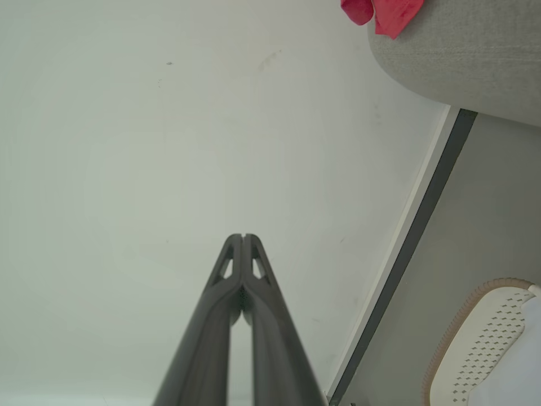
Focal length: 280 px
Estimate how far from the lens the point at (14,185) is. 0.496 metres
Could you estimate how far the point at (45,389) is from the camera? 0.758 metres
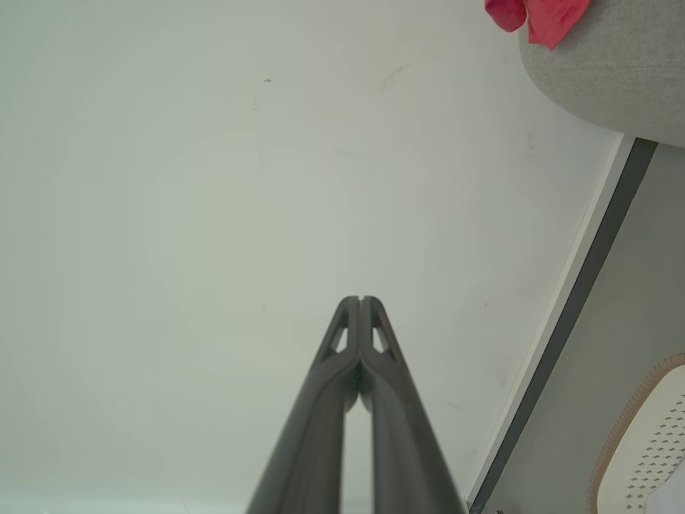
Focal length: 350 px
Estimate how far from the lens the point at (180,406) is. 0.736 metres
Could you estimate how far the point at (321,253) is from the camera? 0.594 metres
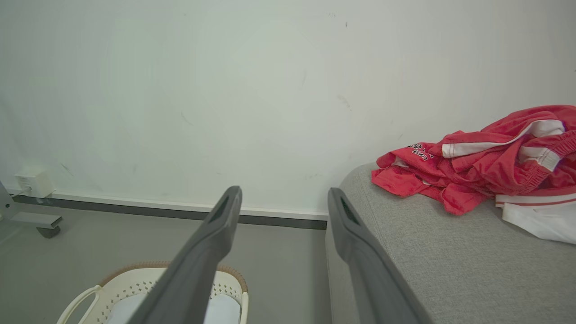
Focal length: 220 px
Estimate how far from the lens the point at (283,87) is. 0.543 metres
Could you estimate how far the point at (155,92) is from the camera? 0.575 metres
